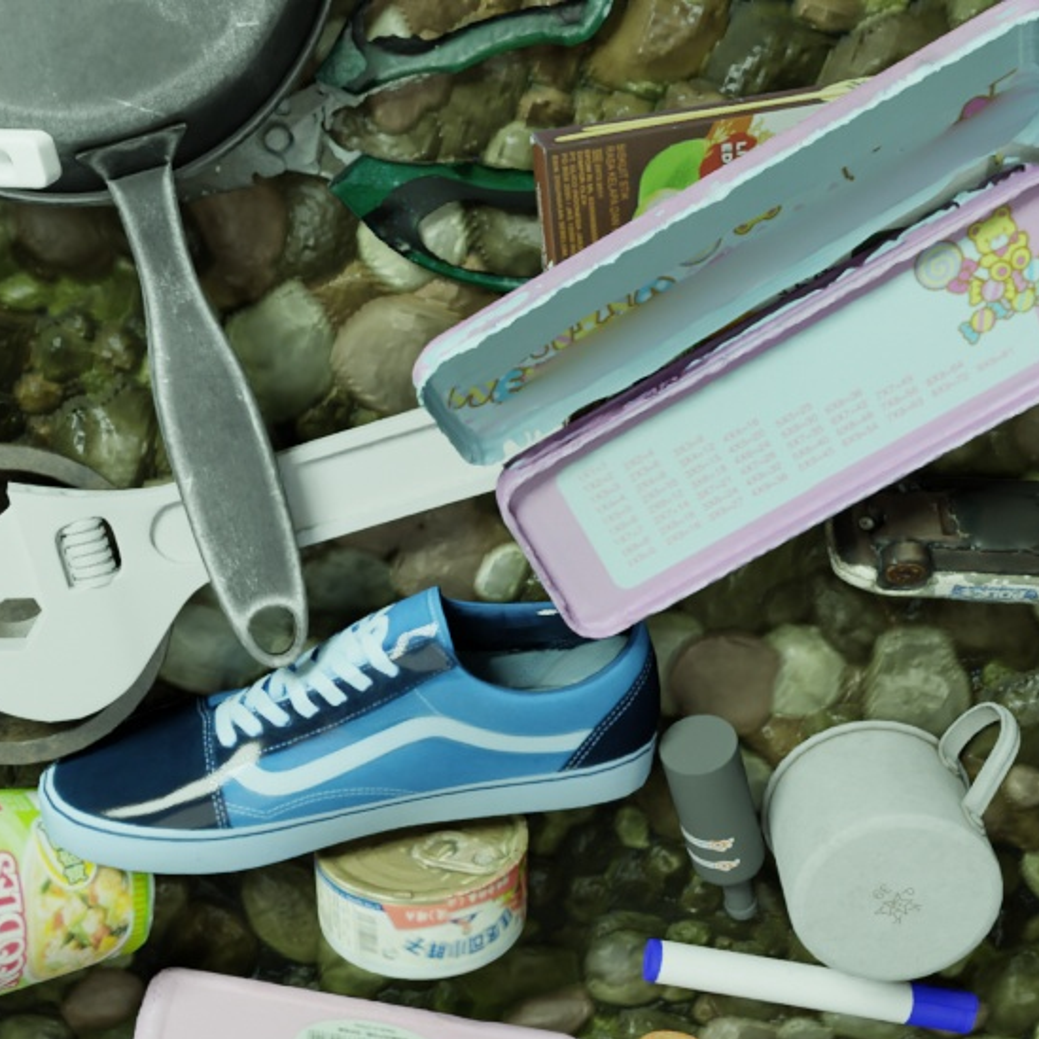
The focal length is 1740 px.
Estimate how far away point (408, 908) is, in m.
0.676
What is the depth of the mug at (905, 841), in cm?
68.5
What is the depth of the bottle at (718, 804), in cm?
70.2
